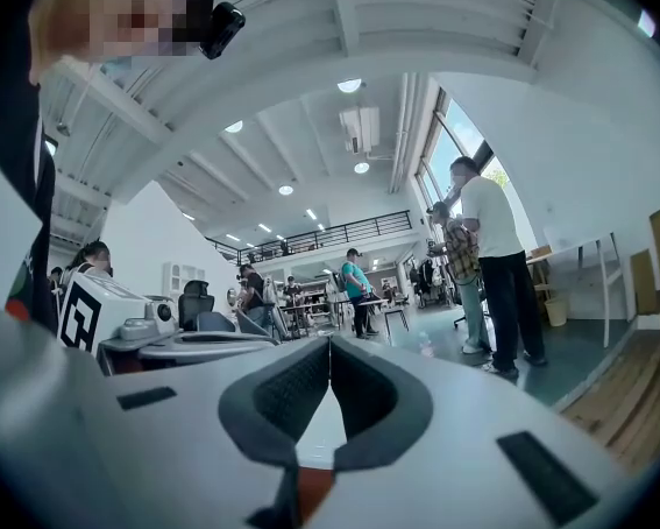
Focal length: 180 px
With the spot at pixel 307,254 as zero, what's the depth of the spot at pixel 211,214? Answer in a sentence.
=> The difference in camera distance, the spot at pixel 211,214 minus the spot at pixel 307,254, is 0.97 metres.
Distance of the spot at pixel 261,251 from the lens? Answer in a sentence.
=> From the lens, the spot at pixel 261,251 is about 7.03 metres away.
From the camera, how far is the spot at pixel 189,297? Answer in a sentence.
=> In this image, the depth of the spot at pixel 189,297 is roughly 1.38 metres.
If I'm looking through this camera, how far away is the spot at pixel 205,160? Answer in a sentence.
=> The z-distance from the camera to the spot at pixel 205,160 is 4.55 metres.
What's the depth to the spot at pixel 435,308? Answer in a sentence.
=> Looking through the camera, the spot at pixel 435,308 is about 4.18 metres away.
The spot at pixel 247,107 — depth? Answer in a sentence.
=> From where the picture was taken, the spot at pixel 247,107 is about 1.02 metres away.
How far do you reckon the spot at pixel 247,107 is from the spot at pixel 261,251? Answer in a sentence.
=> A straight line from the spot at pixel 247,107 to the spot at pixel 261,251 would be 6.43 metres long.
